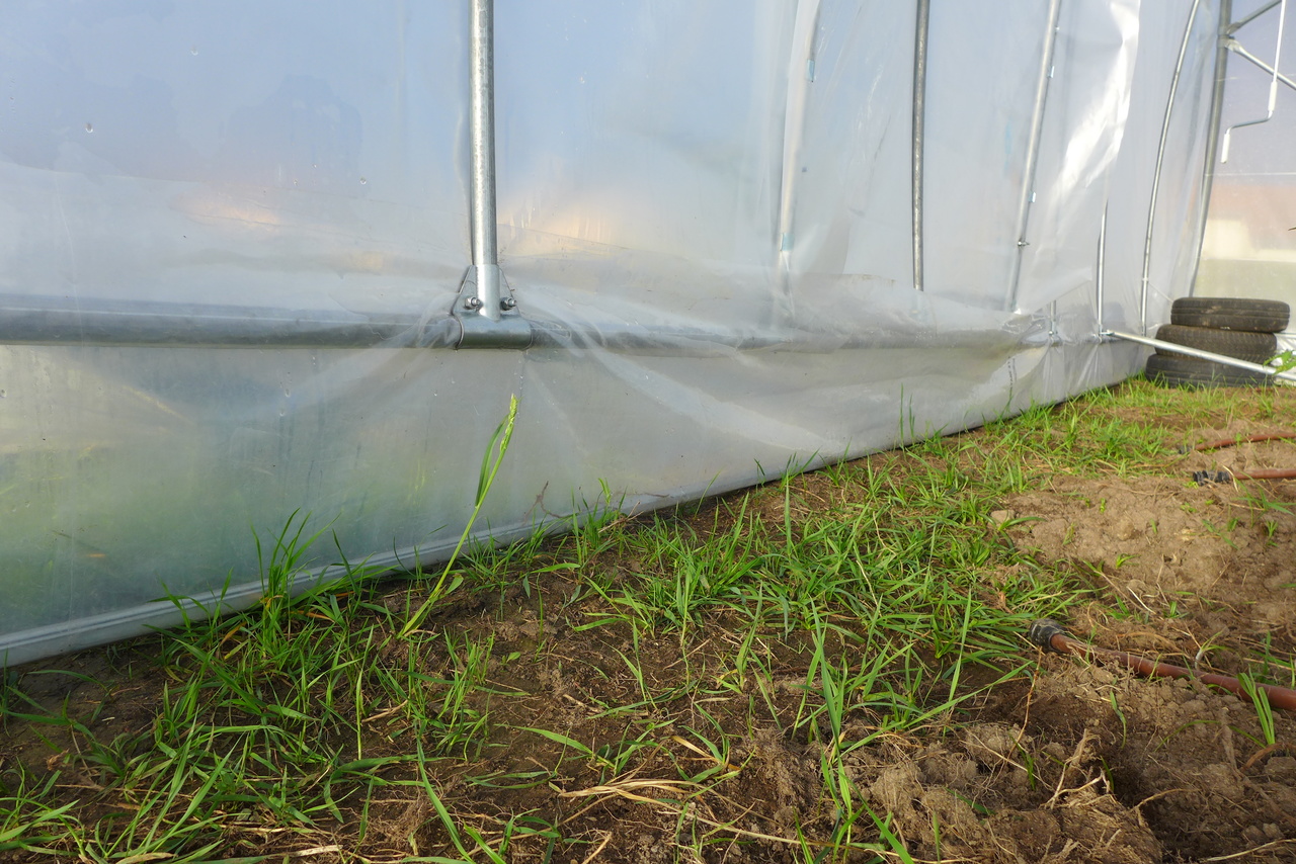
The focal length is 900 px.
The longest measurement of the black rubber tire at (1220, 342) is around 0.6 m.
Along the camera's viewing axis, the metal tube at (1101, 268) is 3.9 m out.
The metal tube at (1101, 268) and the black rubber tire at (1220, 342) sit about 1.0 m from each other.
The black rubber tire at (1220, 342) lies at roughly 4.4 m from the camera.
